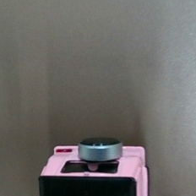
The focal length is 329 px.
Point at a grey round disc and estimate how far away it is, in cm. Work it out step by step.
Position in the image: (101, 150)
Endpoints: (78, 150), (121, 150)
Span in the image = 121 - 78 = 43 px
Real span ~ 2.0 cm
Distance = focal length * real span / span in the image = 329 * 2.0 / 43 = 15.3 cm
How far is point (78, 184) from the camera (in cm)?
13.6
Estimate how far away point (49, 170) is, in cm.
14.4
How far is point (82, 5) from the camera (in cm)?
17.9
